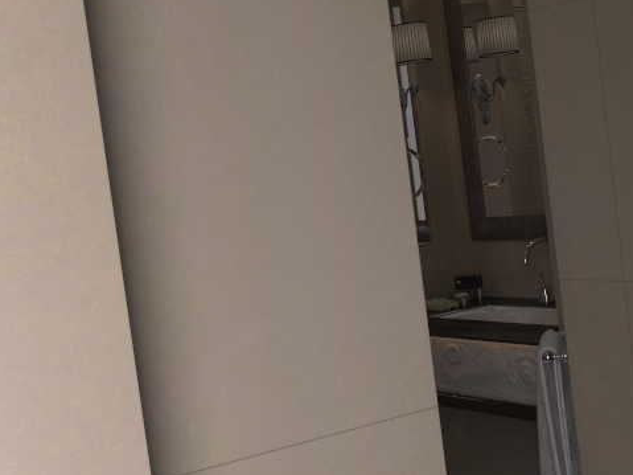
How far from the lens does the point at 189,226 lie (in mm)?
1411

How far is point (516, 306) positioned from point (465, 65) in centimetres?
103

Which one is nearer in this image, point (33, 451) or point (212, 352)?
point (33, 451)

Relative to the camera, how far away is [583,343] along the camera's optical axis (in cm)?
278

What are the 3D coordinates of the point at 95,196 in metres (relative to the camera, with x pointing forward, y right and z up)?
(1.23, -0.23, 0.04)

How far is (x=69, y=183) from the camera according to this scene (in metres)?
1.21

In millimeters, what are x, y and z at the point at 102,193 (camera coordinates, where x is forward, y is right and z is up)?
(1232, -227, 46)

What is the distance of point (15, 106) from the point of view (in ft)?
3.88

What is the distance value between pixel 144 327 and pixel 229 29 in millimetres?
380

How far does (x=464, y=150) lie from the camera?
16.4ft

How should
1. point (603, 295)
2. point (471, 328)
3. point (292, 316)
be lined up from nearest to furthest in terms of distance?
point (292, 316), point (603, 295), point (471, 328)

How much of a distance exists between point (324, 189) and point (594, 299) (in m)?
1.39

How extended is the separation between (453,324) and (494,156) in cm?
83

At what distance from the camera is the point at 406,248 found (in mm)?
1583

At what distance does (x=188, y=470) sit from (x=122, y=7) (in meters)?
0.56

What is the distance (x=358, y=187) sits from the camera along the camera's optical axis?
1.54 meters

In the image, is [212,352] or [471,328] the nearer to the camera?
[212,352]

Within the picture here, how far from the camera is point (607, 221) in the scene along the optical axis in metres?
2.67

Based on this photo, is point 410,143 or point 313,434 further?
point 410,143

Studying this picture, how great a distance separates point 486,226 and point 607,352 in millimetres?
2257

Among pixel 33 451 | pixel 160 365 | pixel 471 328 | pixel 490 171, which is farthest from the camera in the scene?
pixel 490 171

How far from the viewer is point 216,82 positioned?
1433 millimetres

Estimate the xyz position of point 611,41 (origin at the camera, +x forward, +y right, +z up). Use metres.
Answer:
(2.58, 0.64, 0.42)
